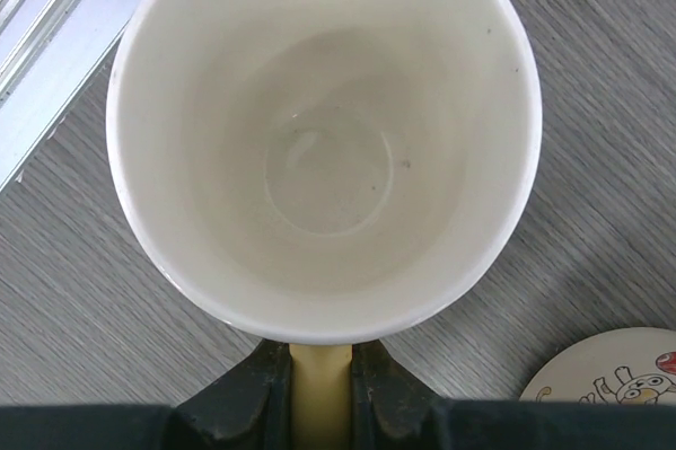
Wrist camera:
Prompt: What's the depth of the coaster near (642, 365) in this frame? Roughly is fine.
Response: Estimated at 16 centimeters.

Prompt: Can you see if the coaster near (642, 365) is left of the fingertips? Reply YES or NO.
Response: NO.

